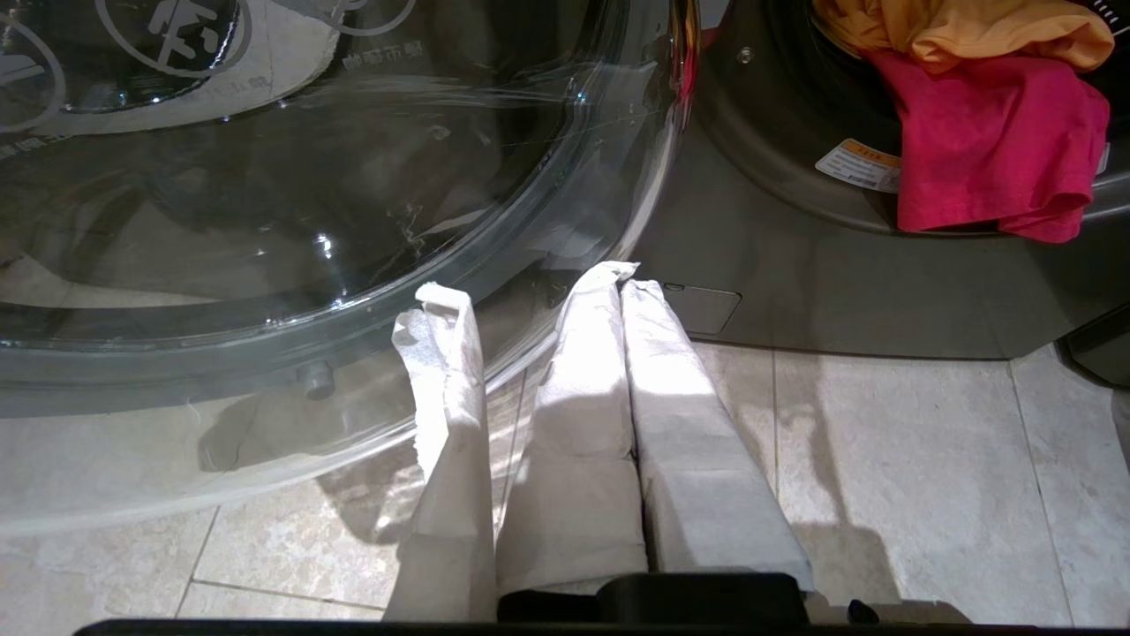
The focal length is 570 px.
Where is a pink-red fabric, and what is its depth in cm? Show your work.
Position in the image: (1006, 117)
Opposite edges: (975, 222), (988, 59)
Span in pixels = sqrt((988 - 975)^2 + (222 - 59)^2) = 164 px
Physical span ≈ 13.9 cm
Distance = focal length * physical span / span in pixels = 570 * 13.9 / 164 = 48.3 cm
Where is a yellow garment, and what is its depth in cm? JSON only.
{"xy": [947, 32], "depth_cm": 47.7}
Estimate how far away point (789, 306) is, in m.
0.696
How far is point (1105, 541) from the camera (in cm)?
69.2
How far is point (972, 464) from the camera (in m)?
0.738
